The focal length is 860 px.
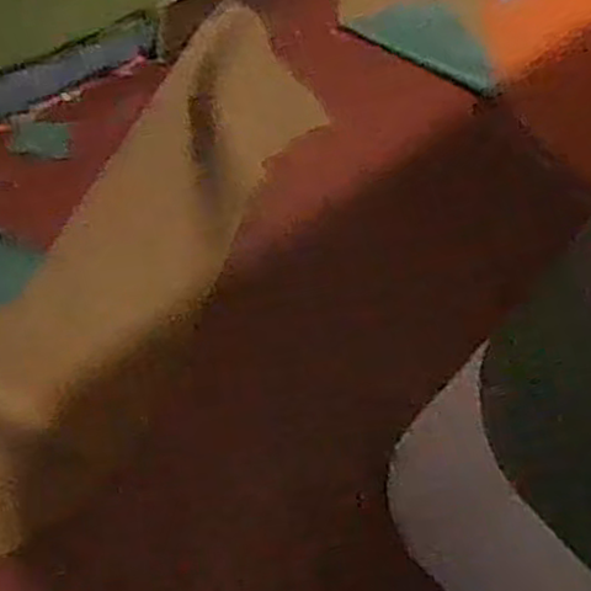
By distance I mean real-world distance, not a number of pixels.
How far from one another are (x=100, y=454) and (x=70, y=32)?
420 millimetres

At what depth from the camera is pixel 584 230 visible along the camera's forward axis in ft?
2.891

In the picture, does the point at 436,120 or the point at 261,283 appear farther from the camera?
the point at 436,120

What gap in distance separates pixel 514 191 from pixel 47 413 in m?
0.506

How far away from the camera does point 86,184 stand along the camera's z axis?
0.827m

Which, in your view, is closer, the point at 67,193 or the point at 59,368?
the point at 59,368

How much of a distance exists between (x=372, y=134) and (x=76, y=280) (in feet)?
1.123

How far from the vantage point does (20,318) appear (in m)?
0.752

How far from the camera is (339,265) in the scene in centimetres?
84.0

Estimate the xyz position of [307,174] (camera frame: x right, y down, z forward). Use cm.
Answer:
(1.1, -12.1, 86.6)

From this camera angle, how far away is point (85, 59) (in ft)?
2.787

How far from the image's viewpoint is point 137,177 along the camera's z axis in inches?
32.81

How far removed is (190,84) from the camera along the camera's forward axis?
869 millimetres

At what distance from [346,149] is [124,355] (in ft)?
1.029

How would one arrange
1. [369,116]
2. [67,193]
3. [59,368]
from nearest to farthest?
[59,368], [67,193], [369,116]

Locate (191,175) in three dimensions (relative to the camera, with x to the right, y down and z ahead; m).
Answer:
(-0.102, -0.118, 0.839)

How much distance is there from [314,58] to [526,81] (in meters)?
0.236

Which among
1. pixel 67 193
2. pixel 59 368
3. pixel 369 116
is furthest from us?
pixel 369 116

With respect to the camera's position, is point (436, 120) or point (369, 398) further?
point (436, 120)

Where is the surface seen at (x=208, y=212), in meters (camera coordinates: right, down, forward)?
(-0.084, -0.080, 0.827)

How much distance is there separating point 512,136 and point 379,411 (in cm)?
34.1

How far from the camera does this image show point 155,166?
0.838 meters

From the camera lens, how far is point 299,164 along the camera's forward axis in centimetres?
86.8
